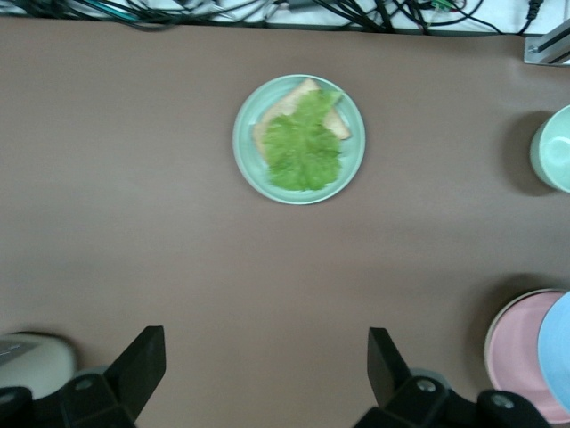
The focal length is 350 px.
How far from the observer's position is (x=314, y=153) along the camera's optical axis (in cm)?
52.3

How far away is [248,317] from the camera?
0.561 meters

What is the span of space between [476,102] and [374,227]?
254 millimetres

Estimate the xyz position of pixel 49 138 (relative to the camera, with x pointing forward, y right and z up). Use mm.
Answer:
(560, -391, 130)

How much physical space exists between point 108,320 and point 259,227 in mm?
296

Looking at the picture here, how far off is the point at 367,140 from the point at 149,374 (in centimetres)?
48.6

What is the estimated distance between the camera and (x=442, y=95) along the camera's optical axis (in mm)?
542

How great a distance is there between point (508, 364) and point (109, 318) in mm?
633

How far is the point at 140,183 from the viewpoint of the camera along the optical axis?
0.559m

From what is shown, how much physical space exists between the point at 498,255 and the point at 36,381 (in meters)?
0.715

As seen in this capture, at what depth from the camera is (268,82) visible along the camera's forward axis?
531 mm

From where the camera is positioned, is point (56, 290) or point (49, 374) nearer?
point (49, 374)

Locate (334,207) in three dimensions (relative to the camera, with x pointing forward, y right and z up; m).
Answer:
(0.552, 0.074, 0.017)

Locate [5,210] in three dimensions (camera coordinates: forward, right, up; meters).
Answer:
(0.566, -0.467, 0.012)

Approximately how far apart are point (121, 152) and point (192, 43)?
8.24 inches

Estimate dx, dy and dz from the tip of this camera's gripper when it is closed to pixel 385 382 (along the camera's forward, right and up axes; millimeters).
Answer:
(-42, 45, 4)

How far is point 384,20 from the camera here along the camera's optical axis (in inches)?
21.21

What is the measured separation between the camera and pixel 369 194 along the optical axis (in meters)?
0.550

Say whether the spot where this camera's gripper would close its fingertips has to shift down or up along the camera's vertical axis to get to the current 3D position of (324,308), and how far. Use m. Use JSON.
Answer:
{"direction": "down", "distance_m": 0.083}

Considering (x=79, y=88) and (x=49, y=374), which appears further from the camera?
(x=79, y=88)

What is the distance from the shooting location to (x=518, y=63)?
0.537 m

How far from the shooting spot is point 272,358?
562 millimetres

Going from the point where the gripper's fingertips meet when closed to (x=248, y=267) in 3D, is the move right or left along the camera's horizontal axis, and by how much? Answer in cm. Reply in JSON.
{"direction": "left", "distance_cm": 5.2}

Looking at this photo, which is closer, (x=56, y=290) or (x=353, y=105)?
(x=353, y=105)

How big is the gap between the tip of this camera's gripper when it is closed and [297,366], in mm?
437
